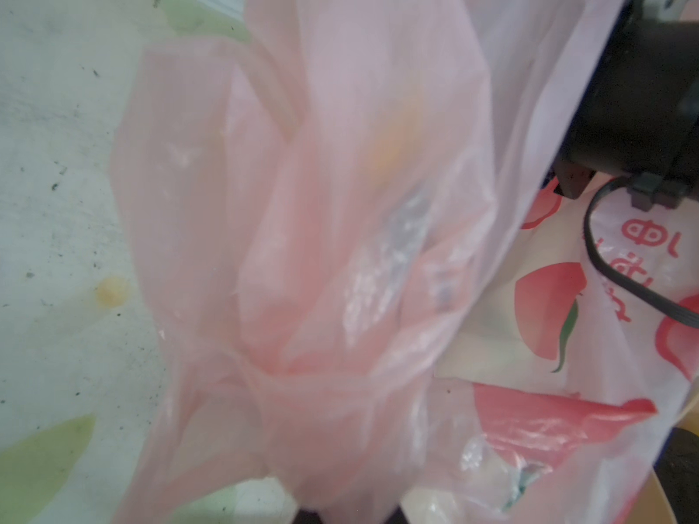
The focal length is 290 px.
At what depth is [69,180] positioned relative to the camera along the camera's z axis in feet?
0.430

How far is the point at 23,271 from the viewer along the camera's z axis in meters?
0.120

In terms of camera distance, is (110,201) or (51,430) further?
(110,201)

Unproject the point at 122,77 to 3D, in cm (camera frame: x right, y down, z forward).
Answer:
(-11.4, -8.7, 14.7)

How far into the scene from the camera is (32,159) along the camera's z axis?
0.417 feet

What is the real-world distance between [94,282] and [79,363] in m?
0.031

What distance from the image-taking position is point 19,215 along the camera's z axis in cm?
12.2

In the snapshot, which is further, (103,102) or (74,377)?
(103,102)

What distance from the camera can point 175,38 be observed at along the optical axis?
159 mm

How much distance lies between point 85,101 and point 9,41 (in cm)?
3.6

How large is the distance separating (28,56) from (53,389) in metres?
0.138

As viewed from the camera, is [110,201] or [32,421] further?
[110,201]

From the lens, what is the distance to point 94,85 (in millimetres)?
142

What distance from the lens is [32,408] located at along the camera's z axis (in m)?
0.114

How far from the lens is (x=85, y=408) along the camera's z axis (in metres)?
0.120

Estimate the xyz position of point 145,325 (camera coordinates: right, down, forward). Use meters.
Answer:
(-0.090, 0.026, 0.132)

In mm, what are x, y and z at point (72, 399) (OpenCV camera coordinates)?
(-109, 51, 119)

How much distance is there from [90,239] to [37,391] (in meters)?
0.058

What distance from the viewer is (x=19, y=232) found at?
0.399ft

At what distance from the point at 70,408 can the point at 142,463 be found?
3.4cm
